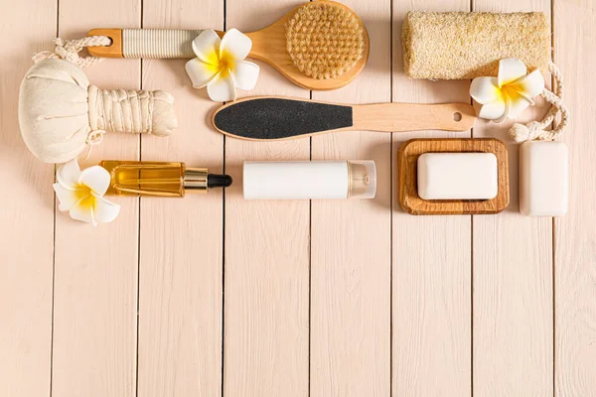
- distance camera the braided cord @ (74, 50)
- 709 mm
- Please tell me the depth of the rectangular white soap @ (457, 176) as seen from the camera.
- 705 mm
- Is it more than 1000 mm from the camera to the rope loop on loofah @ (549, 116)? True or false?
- false
